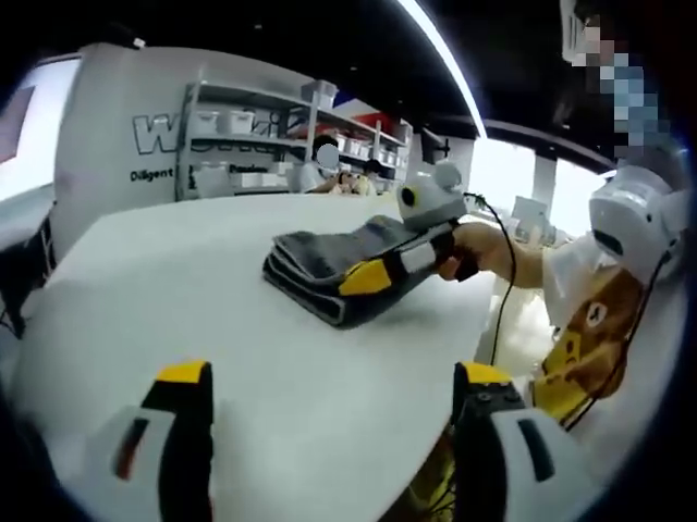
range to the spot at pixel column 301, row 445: 9.9 cm
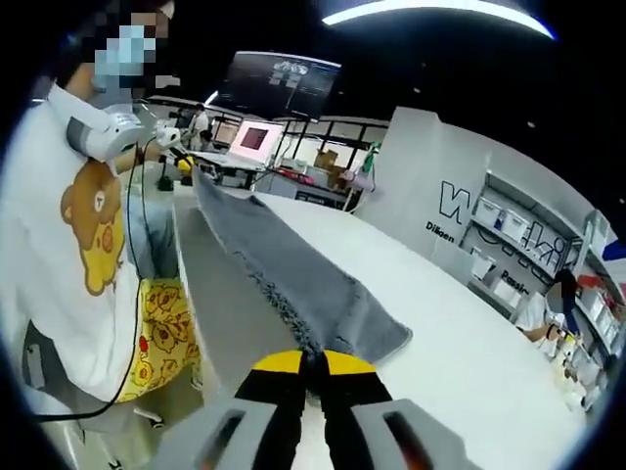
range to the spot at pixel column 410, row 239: 269.5 cm
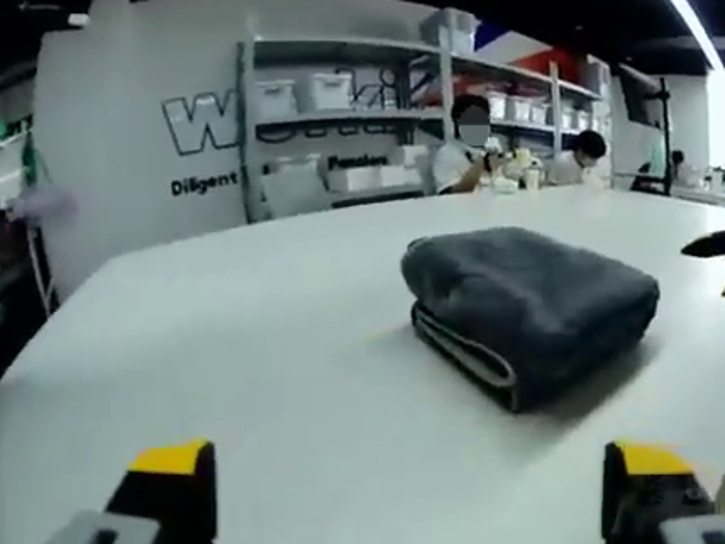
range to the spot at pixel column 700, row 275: 34.6 cm
